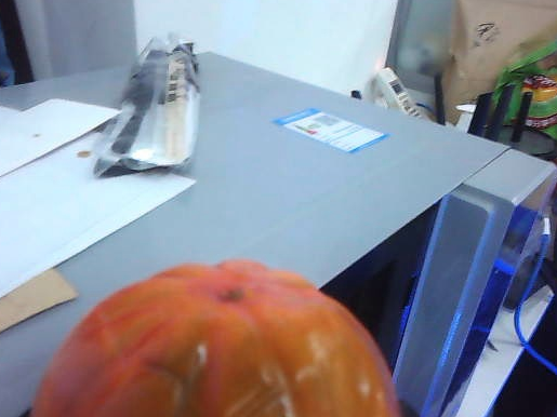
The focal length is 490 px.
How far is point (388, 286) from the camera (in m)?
0.269
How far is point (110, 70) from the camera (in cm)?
39.0
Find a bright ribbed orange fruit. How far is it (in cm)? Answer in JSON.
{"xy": [225, 366], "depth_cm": 7.0}
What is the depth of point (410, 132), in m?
0.328
